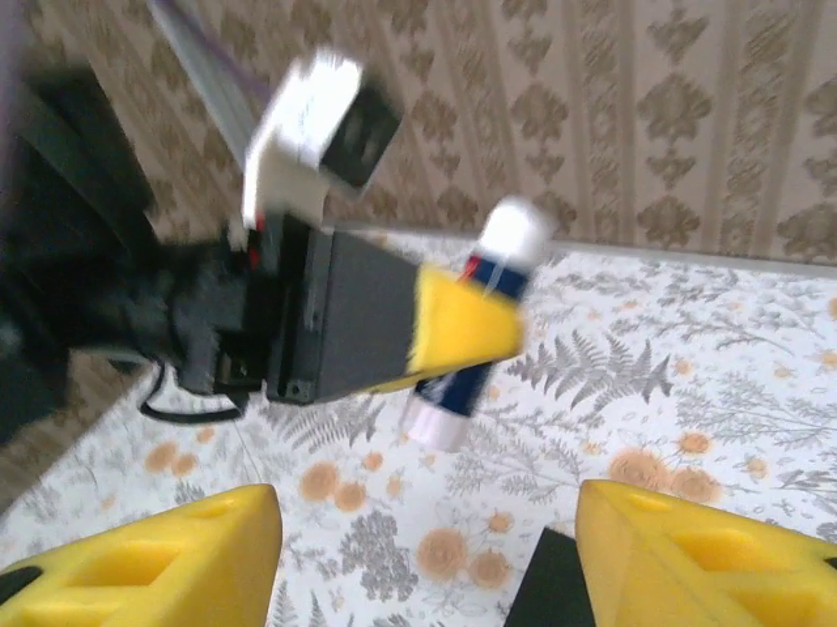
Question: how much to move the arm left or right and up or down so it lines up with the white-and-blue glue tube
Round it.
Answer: The horizontal and vertical correction to target the white-and-blue glue tube is 1 inch to the right and 1 inch up.

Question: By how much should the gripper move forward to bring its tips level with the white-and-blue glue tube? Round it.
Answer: The along-axis distance from the fingertips to the white-and-blue glue tube works out to 4 inches.

